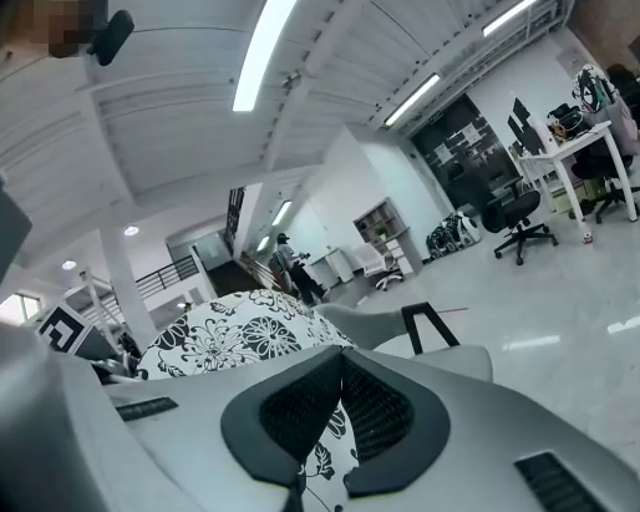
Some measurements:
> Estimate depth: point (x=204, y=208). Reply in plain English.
I'd say 5.59 m.
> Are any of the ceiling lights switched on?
Yes, several ceiling lights are glowing brightly.
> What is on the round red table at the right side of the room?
The table on the right is not round and red; it is white with straight edges, and it has a monitor and other things on it.
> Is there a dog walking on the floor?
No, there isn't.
